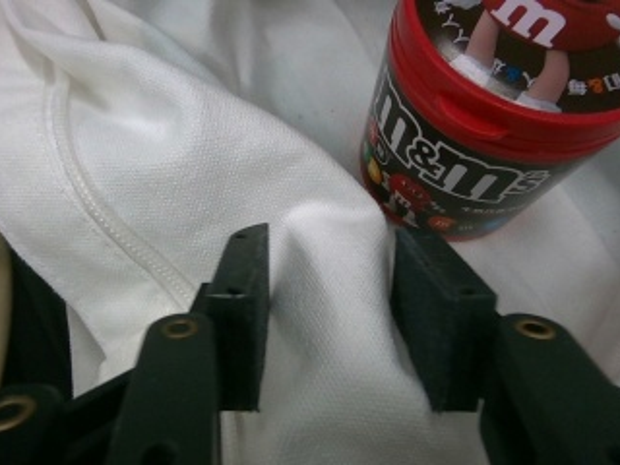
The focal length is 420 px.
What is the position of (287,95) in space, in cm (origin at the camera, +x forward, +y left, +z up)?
(17.1, 0.9, 5.6)

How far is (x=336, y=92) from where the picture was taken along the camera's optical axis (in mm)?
172

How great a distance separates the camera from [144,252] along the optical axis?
0.117m

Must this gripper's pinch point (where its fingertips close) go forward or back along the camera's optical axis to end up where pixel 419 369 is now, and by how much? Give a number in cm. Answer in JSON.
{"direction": "back", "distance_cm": 3.0}

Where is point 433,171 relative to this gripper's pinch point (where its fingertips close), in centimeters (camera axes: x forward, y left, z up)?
(0.2, -2.8, 2.3)

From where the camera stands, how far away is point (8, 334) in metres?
0.209

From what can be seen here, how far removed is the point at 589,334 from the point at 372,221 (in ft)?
0.277

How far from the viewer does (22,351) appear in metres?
0.208

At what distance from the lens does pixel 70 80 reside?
0.423 feet

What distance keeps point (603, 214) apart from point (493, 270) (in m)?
0.048

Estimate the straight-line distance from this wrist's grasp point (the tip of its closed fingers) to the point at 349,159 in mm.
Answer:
61

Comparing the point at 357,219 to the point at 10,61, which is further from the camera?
the point at 10,61

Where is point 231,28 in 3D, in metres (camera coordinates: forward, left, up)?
(0.175, 0.033, 0.086)

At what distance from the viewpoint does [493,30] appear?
9.0 cm

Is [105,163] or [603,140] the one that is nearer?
[603,140]

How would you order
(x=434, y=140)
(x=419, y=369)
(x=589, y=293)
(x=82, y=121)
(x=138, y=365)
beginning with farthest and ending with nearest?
(x=589, y=293)
(x=82, y=121)
(x=434, y=140)
(x=419, y=369)
(x=138, y=365)

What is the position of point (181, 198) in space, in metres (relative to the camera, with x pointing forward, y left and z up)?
(0.108, 0.033, 0.009)

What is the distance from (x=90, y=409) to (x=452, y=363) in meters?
0.058

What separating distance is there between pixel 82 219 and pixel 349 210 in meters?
0.073

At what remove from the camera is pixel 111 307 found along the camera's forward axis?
0.124m

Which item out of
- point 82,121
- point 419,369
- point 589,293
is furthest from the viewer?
point 589,293

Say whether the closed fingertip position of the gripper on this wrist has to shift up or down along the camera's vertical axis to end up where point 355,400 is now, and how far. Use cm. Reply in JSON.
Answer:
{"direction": "down", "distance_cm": 2.6}

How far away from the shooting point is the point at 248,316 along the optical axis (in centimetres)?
7.3

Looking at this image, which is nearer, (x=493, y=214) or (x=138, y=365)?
(x=138, y=365)

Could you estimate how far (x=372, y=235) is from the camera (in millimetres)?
98
